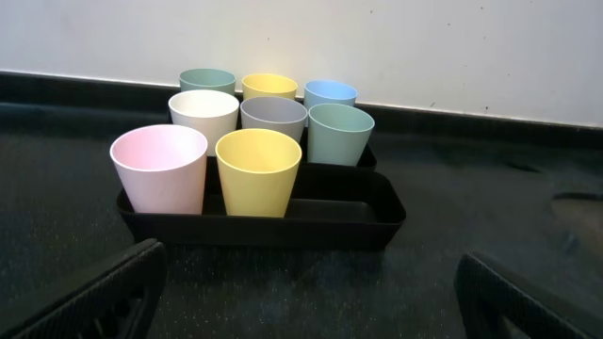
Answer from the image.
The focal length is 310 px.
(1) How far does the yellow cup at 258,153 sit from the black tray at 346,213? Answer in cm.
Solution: 12.5
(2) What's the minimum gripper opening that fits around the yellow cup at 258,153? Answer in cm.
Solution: 6.6
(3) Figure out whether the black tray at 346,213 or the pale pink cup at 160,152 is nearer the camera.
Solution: pale pink cup
